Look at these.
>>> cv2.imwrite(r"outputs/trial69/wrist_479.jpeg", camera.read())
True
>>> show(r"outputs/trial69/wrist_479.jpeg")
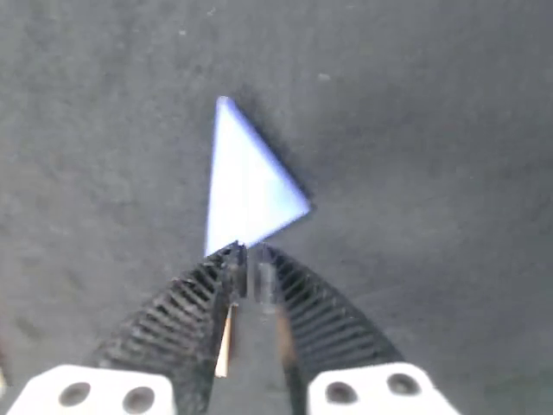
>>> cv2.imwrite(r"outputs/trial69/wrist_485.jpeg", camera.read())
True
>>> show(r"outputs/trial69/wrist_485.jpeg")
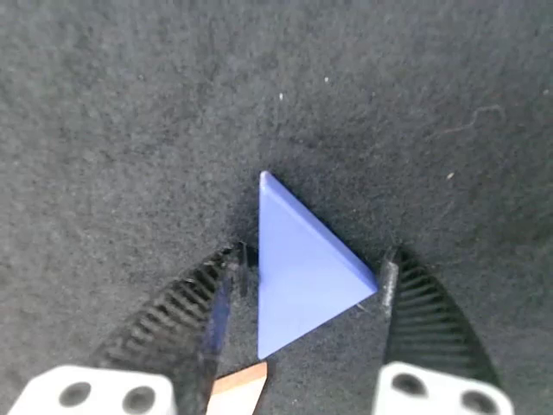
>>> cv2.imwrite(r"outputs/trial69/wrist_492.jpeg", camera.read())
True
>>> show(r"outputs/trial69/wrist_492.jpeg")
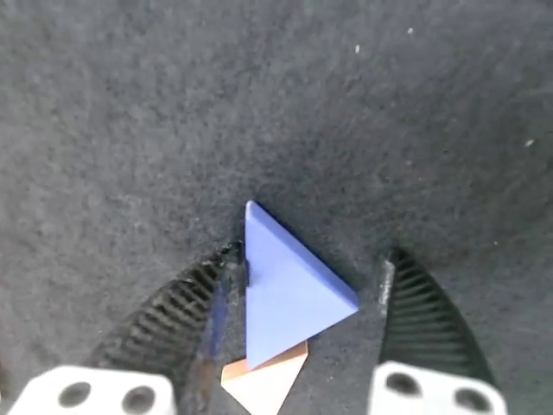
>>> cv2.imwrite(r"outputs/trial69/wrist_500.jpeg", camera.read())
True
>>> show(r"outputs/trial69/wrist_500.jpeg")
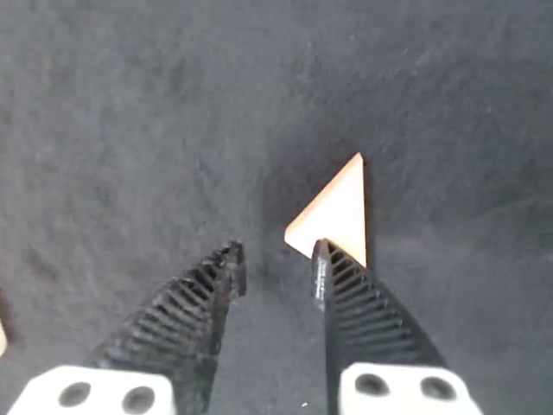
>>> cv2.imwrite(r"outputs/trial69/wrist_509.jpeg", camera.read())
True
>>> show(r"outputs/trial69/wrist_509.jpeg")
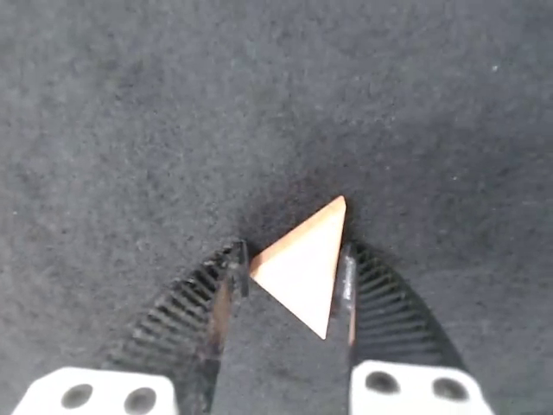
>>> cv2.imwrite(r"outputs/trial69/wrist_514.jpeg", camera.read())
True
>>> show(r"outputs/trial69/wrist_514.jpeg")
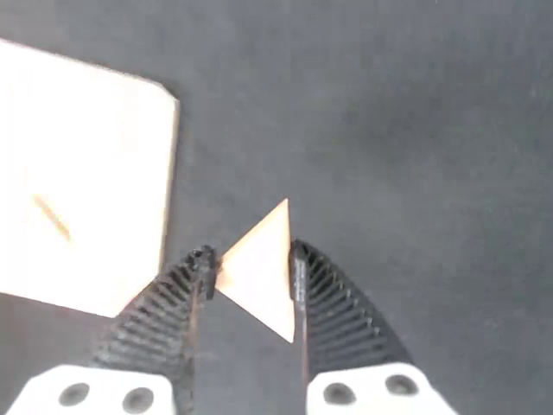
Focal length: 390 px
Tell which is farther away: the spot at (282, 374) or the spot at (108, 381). the spot at (282, 374)
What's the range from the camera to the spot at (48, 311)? 9in
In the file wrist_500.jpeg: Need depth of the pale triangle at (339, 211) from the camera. 5in
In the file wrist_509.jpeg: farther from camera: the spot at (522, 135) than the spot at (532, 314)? no
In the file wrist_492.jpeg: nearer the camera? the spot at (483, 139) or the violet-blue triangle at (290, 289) the spot at (483, 139)
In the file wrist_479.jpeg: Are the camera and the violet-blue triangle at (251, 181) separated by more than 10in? no
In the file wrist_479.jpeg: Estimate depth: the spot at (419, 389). 3in
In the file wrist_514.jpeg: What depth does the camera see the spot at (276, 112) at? 7in
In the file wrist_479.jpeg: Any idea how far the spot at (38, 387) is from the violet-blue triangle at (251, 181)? 4in
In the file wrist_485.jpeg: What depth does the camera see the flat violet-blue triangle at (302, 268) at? 4in
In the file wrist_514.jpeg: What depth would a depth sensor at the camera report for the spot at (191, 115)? 7in
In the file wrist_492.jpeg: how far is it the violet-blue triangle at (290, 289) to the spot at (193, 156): 2in
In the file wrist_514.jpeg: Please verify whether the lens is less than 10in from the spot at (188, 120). yes
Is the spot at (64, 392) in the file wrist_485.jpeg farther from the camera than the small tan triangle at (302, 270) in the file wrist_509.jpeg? no
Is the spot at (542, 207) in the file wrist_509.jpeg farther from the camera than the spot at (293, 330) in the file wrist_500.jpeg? no
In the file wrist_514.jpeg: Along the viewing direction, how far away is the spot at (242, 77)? 7in
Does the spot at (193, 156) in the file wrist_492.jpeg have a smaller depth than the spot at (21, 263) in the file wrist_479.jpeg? yes
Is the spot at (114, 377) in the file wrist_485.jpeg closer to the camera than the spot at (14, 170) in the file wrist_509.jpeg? yes
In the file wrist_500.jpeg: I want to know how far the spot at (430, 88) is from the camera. 4in
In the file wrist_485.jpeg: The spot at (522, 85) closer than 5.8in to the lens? yes
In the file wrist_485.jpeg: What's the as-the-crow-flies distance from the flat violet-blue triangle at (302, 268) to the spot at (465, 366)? 2in
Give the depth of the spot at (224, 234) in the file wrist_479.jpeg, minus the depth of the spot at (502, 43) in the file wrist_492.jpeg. 3in
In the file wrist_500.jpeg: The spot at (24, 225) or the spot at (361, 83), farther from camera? the spot at (24, 225)
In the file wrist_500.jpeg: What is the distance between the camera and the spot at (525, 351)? 6in
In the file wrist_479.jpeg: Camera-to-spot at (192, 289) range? 4in
